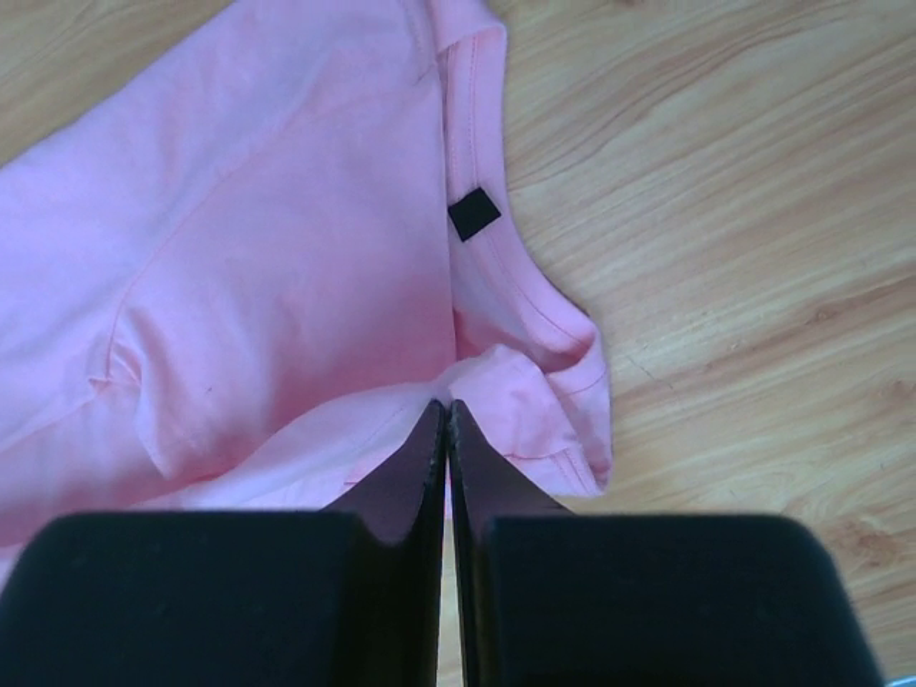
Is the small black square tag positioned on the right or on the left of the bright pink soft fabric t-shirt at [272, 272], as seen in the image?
Right.
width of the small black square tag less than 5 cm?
Yes.
